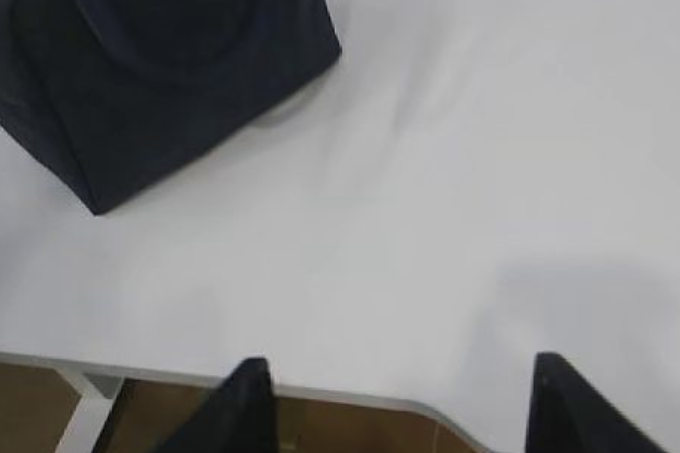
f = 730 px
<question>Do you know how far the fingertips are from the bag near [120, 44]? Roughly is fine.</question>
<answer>15 in</answer>
